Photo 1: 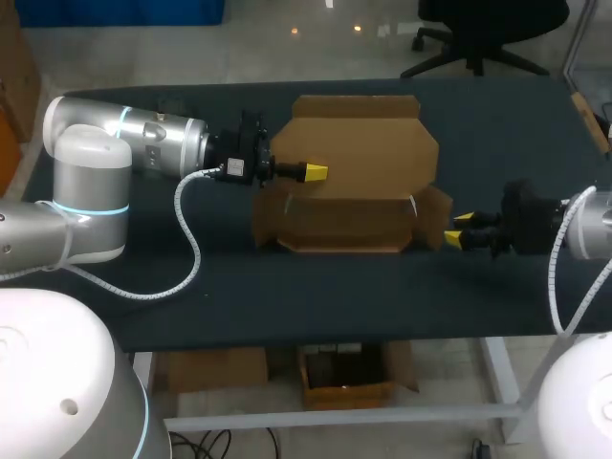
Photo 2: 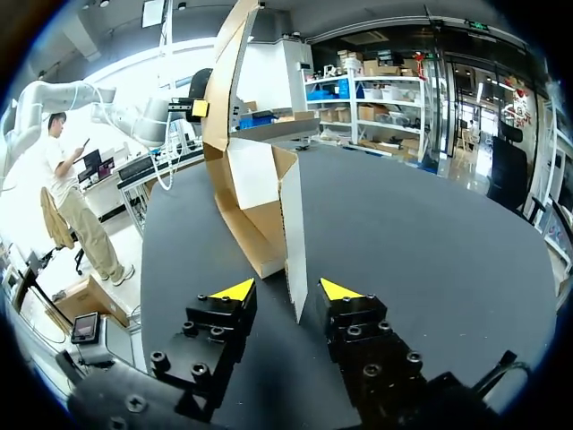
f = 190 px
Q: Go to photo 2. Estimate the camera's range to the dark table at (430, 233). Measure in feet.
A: It's 0.7 feet away.
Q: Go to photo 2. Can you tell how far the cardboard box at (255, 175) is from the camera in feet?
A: Roughly 0.5 feet.
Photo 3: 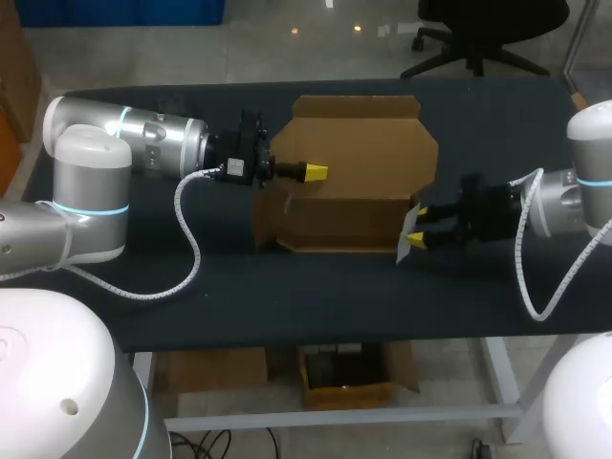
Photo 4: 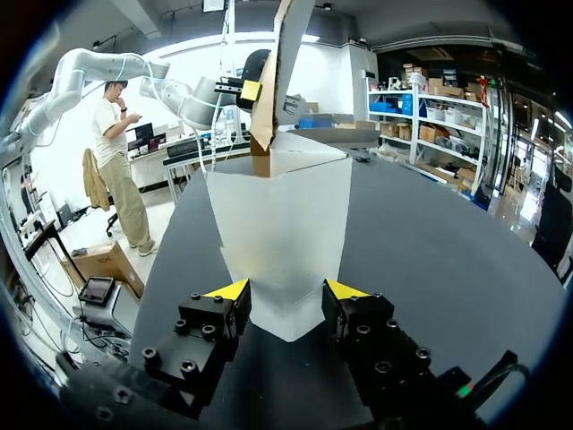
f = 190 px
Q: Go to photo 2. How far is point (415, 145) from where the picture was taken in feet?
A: Approximately 6.7 feet.
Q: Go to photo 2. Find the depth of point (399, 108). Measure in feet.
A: Roughly 6.8 feet.
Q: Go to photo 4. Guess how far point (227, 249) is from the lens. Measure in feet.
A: 0.4 feet from the camera.
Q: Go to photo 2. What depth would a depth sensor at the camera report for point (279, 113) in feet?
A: I'd say 10.6 feet.
